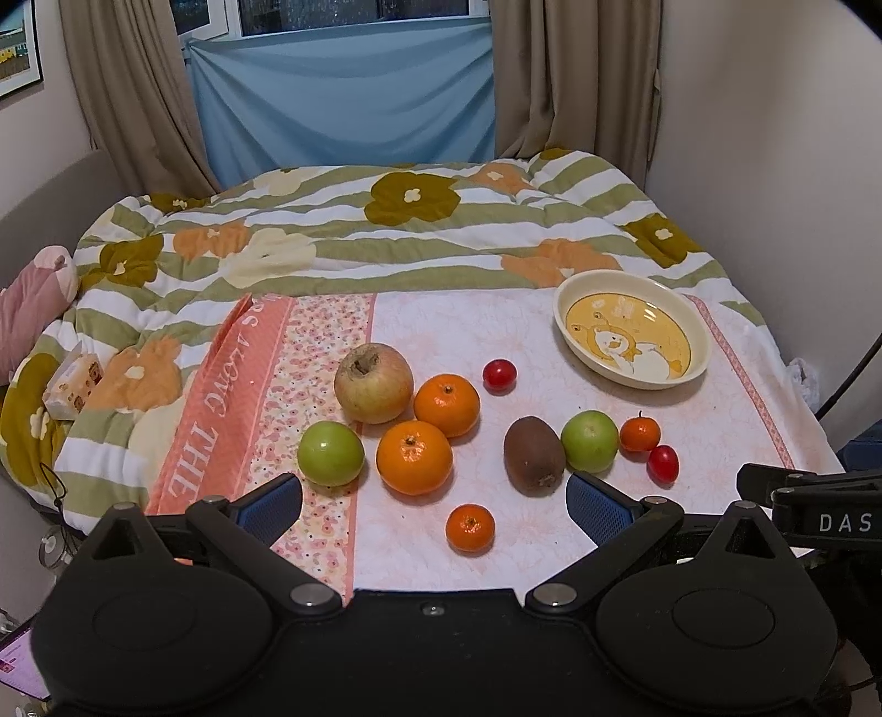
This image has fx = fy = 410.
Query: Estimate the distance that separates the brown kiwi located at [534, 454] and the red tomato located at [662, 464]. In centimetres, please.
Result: They're about 12.6 cm apart.
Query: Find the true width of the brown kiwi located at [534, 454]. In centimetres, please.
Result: I'd estimate 5.1 cm.
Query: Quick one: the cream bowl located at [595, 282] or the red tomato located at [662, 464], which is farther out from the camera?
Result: Farther: the cream bowl
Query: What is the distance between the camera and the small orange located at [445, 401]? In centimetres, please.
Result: That's 35.8 cm.
